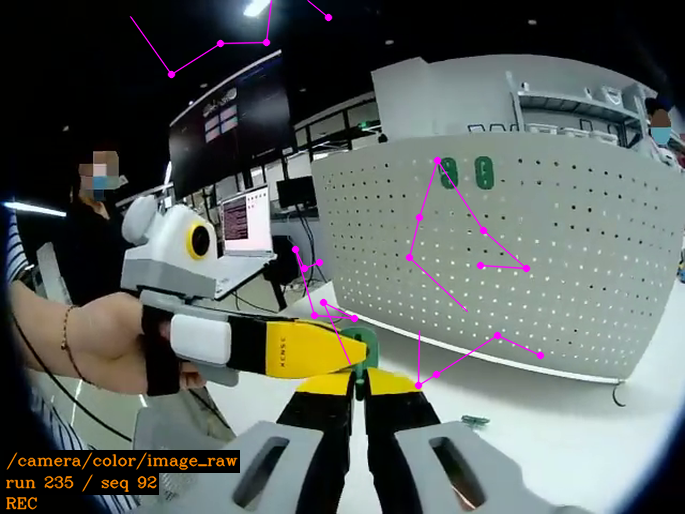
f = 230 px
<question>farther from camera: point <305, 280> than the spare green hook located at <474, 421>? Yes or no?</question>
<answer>yes</answer>
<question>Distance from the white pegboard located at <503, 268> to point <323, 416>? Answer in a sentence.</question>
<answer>It comes to 12.2 inches.</answer>
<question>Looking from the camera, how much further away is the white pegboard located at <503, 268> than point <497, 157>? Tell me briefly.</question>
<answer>Roughly 1.9 inches farther from the camera.</answer>
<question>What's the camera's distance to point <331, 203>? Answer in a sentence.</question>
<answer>It's about 18.0 inches away.</answer>
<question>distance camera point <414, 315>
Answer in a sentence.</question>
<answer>I'd say 16.6 inches.</answer>
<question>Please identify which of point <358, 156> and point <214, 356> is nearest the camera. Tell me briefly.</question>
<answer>Closer: point <214, 356></answer>
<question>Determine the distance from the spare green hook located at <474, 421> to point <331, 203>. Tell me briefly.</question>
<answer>Looks like 18.5 inches.</answer>
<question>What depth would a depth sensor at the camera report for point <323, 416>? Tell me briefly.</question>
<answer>Close to 2.4 inches.</answer>
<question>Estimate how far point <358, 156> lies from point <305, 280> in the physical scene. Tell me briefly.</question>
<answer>About 96.9 inches.</answer>
